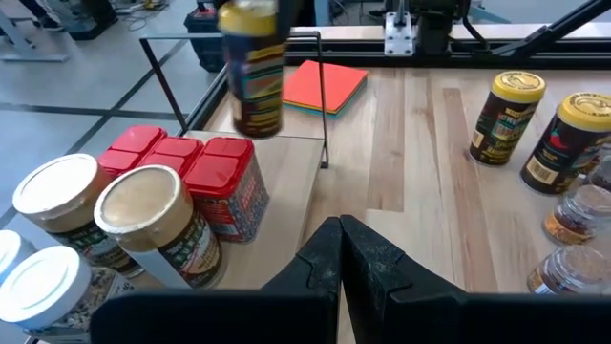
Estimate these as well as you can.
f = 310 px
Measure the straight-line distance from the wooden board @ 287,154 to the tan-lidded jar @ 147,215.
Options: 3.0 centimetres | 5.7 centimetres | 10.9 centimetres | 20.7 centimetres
20.7 centimetres
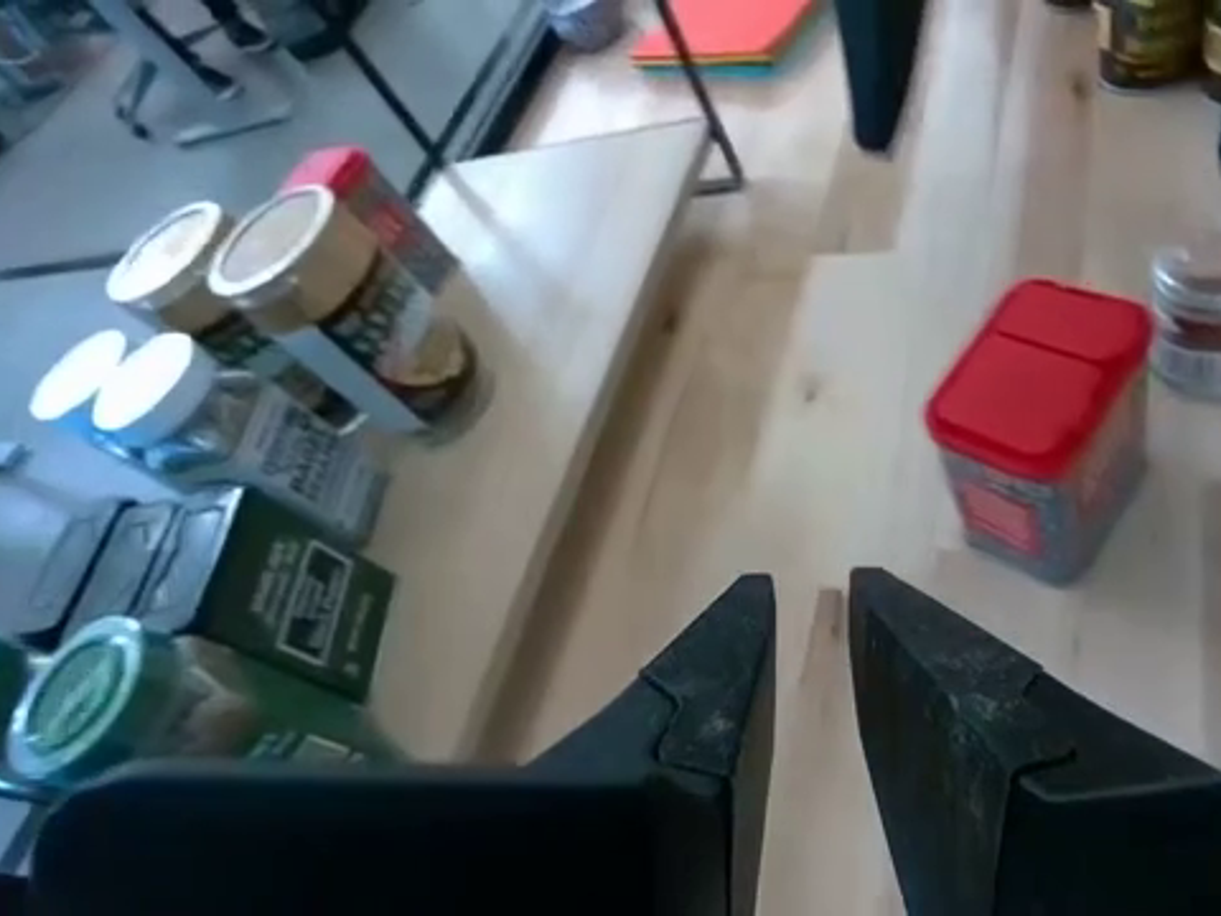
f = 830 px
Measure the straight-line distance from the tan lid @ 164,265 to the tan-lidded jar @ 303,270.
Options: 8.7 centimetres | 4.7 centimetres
8.7 centimetres
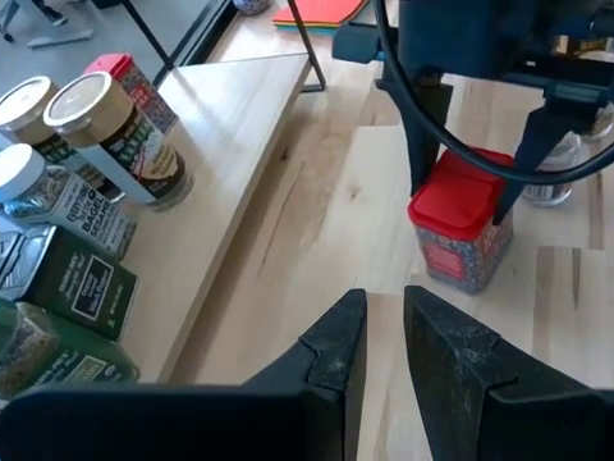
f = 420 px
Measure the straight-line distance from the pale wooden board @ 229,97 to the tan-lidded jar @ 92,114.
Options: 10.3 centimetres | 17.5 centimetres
17.5 centimetres
